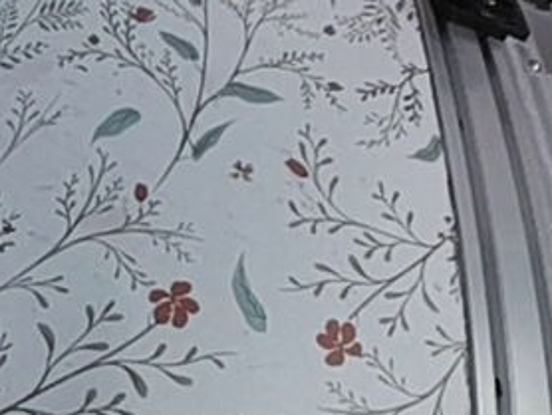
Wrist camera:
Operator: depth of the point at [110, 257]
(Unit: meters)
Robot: About 0.235 m.
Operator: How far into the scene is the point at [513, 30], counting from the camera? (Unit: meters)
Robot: Its depth is about 0.406 m.
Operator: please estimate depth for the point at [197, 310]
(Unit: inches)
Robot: Somewhere near 9.3 in.
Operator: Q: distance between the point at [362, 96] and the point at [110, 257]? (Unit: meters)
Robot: The distance is about 0.157 m.
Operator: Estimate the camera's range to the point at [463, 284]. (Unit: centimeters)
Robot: Depth: 28.4 cm.
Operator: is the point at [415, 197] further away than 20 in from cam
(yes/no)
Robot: No.
